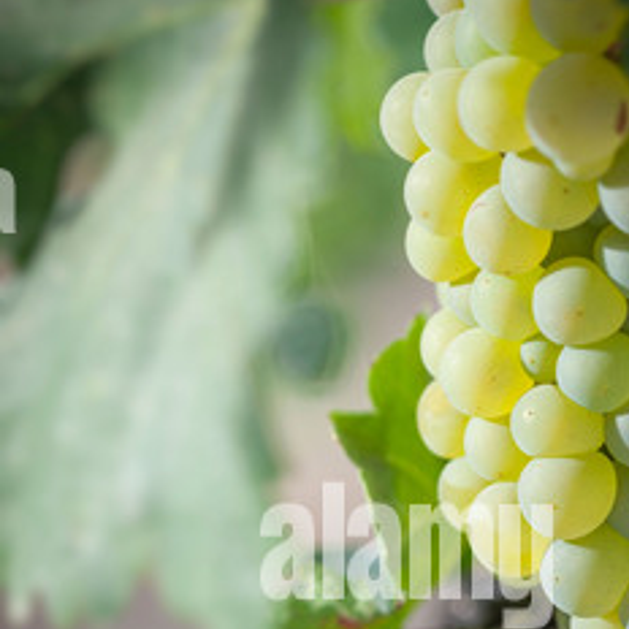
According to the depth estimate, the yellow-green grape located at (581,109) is 29 cm from the camera.
